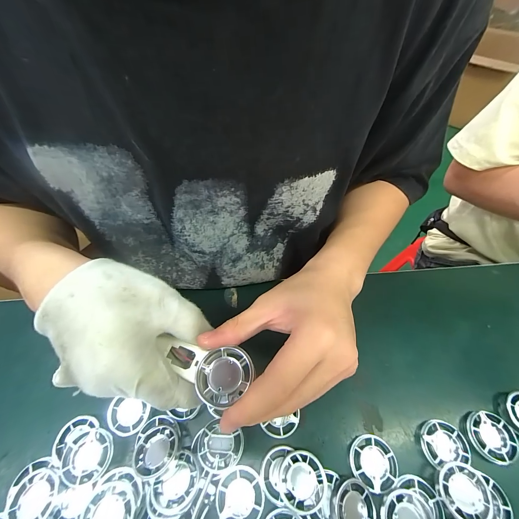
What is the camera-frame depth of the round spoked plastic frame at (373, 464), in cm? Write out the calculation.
Edge pixels: (374, 435), (374, 493)
Physical span parallel to the image plane ≈ 5.2 cm
Span in pixels = 493 - 435 = 58 px
Focal length ≈ 250 px
Distance from the camera = focal length * physical span / span in pixels = 250 * 5.2 / 58 = 22.4 cm
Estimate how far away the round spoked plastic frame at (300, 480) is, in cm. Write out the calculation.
Edge pixels: (303, 450), (303, 518)
Physical span parallel to the image plane ≈ 5.7 cm
Span in pixels = 518 - 450 = 68 px
Distance from the camera = focal length * physical span / span in pixels = 250 * 5.7 / 68 = 21.0 cm
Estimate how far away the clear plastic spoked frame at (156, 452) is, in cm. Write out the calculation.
Edge pixels: (174, 427), (138, 475)
Physical span parallel to the image plane ≈ 5.1 cm
Span in pixels = sqrt((174 - 138)^2 + (475 - 427)^2) = 60 px
Distance from the camera = focal length * physical span / span in pixels = 250 * 5.1 / 60 = 21.2 cm
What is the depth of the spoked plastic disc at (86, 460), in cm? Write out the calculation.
Edge pixels: (80, 429), (80, 485)
Physical span parallel to the image plane ≈ 4.7 cm
Span in pixels = 485 - 429 = 56 px
Distance from the camera = focal length * physical span / span in pixels = 250 * 4.7 / 56 = 21.0 cm
